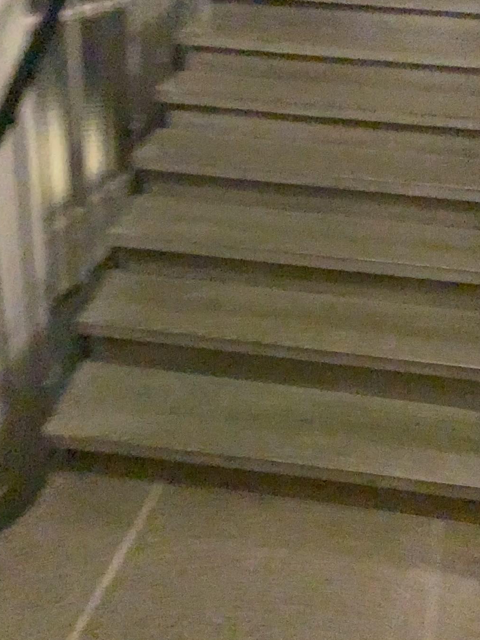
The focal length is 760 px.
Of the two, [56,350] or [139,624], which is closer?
[139,624]

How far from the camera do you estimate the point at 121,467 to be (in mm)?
2099

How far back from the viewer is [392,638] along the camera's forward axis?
1.67 m

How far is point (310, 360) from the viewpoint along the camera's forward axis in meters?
2.24

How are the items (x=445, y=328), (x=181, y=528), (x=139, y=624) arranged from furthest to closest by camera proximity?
(x=445, y=328)
(x=181, y=528)
(x=139, y=624)

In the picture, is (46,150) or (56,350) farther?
(56,350)

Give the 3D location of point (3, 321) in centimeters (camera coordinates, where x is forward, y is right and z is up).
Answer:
(251, -79, 0)

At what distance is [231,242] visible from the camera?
245 cm

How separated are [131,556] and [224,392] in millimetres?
557

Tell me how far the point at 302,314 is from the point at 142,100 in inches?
75.7

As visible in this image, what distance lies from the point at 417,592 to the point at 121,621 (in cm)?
68

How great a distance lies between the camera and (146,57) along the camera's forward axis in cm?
366

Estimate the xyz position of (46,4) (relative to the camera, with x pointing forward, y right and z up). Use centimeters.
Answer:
(254, -66, 108)

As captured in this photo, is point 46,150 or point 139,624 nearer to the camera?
point 139,624

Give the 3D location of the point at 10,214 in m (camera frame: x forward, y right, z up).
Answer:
(2.32, -0.71, 0.32)

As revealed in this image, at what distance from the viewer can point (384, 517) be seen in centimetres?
200

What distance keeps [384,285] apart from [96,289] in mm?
909

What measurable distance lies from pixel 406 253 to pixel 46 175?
3.70 ft

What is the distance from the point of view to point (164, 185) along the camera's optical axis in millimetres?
2625

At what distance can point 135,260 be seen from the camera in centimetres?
246

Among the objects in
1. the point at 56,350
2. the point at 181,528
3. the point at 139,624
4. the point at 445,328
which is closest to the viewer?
the point at 139,624

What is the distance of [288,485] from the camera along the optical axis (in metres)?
2.05

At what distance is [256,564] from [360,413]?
536 mm
